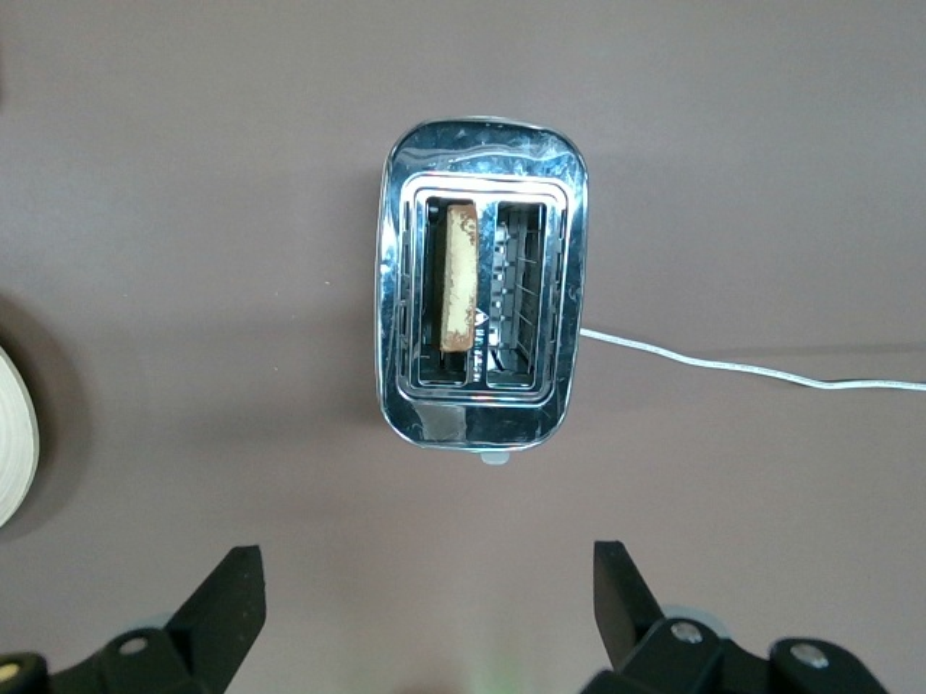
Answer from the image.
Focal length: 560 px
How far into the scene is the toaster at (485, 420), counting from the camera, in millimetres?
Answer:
433
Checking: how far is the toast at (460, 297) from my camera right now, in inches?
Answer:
15.3
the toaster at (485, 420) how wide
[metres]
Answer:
0.155
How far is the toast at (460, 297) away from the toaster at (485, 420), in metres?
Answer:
0.103
